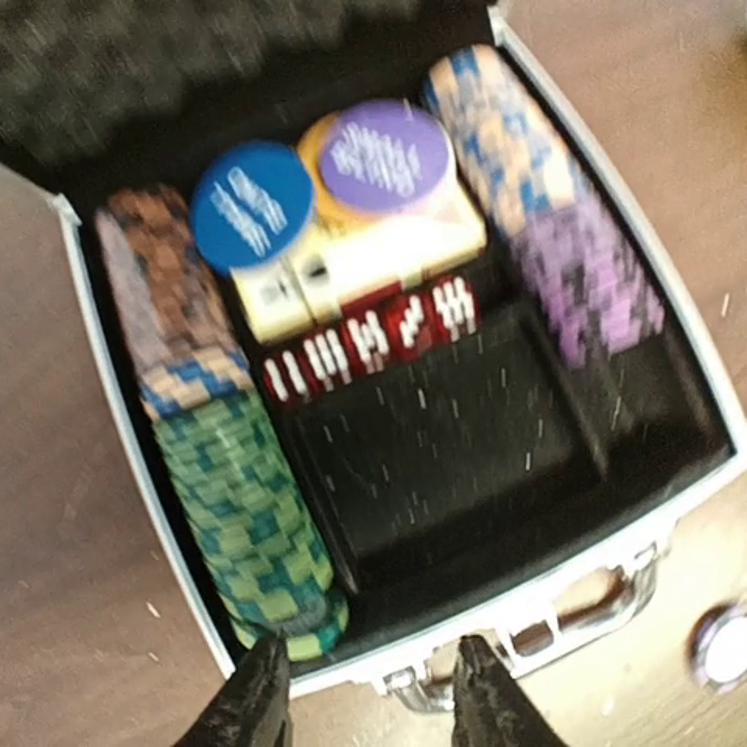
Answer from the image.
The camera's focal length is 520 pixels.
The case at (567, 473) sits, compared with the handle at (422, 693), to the right in the photo.
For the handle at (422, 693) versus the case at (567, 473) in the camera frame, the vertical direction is down.
